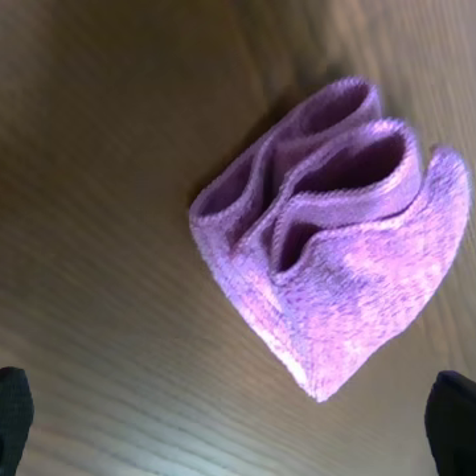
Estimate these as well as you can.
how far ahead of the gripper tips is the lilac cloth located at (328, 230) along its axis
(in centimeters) 7.8 centimetres.
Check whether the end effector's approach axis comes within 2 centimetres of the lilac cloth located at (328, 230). No.
